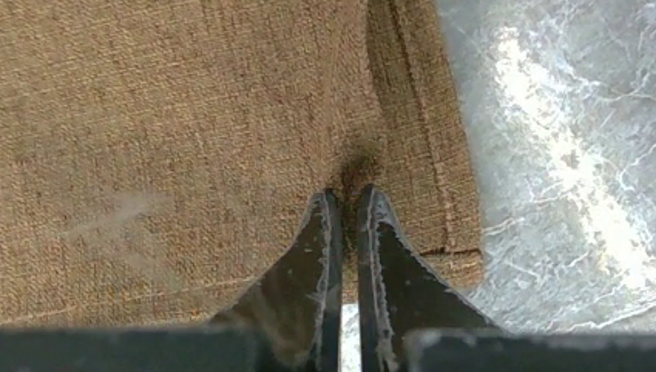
<question>Estimate how far from the lens point (x=618, y=278) is. [centimeters]</question>
<answer>17.2 cm</answer>
<question>Tell me the distance between the camera and point (x=105, y=227). [centimeters]</question>
<answer>18.3 cm</answer>
<question>dist point (x=23, y=142) to point (x=618, y=278)? [centimeters]</question>
<answer>15.9 cm</answer>
<question>How long would a straight line from point (x=226, y=40) to point (x=426, y=127) be? [centimeters]</question>
<answer>5.4 cm</answer>
<question>Please tell me the depth of point (x=226, y=40) as seen from the camera. [centimeters]</question>
<answer>16.3 cm</answer>
<question>What's the depth to point (x=23, y=142)? [centimeters]</question>
<answer>17.8 cm</answer>
